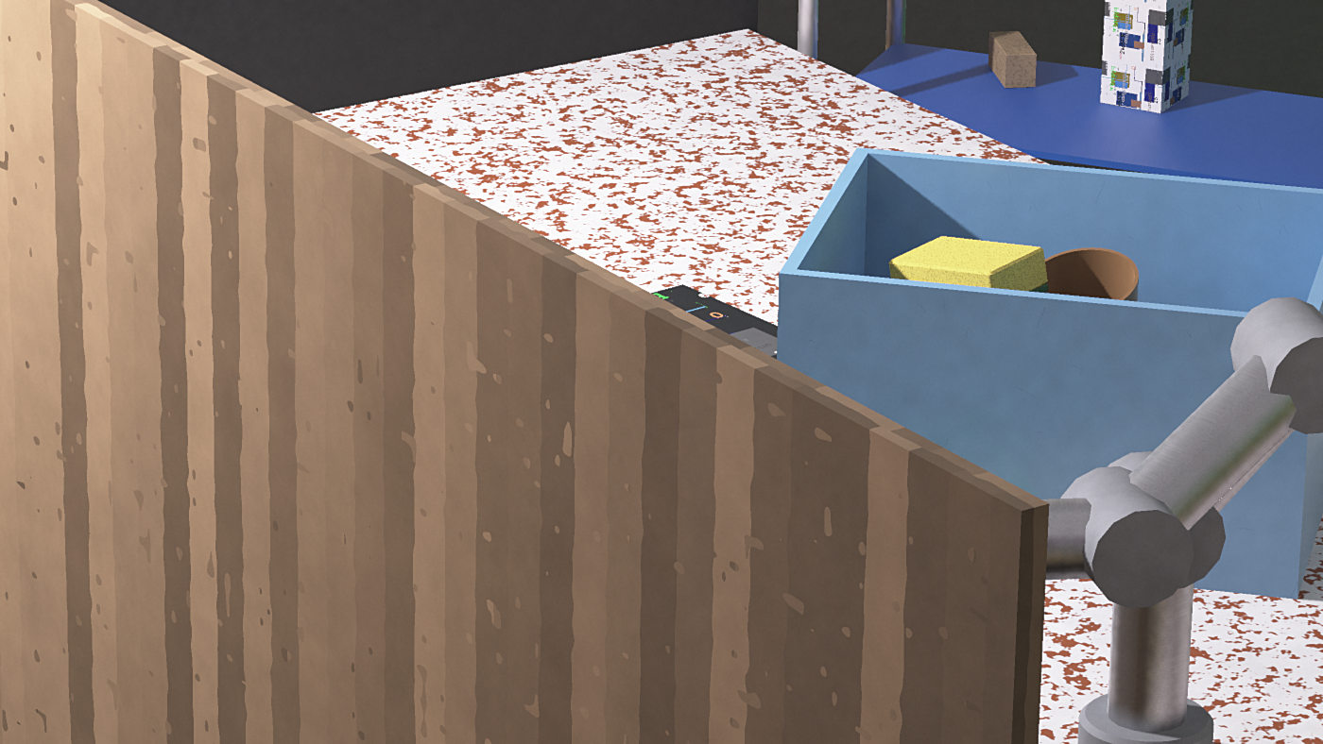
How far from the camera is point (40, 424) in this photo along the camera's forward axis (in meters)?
4.003

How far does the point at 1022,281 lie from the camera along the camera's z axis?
157.10 inches

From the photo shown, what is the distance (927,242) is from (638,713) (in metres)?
0.917

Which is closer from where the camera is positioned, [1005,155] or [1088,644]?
[1088,644]

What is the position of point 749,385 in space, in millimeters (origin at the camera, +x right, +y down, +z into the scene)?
(53, 8, 3166)

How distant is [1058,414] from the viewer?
3891mm

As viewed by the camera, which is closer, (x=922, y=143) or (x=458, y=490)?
(x=458, y=490)

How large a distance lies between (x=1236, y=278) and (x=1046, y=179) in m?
0.169

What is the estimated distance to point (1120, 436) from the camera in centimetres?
388.6

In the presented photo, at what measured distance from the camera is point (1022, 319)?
387.0 cm

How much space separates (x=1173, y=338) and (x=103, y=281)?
0.790 m

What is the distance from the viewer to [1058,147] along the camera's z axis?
5.116 metres

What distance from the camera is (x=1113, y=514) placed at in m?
3.443

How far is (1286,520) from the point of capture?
387.9 cm

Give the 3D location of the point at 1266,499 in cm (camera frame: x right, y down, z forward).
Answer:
(44.9, 9.5, 387.7)

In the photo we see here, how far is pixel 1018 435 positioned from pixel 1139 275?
0.965 ft

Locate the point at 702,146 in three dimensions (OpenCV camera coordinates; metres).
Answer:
(0.038, -0.209, 4.849)

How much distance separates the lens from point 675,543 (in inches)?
128.83

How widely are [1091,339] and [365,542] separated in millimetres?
598

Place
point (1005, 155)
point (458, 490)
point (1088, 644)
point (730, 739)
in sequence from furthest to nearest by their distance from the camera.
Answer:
1. point (1005, 155)
2. point (1088, 644)
3. point (458, 490)
4. point (730, 739)

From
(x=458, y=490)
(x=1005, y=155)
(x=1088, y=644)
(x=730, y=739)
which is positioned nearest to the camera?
(x=730, y=739)

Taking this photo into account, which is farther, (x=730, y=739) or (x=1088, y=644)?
(x=1088, y=644)

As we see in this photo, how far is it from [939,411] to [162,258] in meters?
0.595
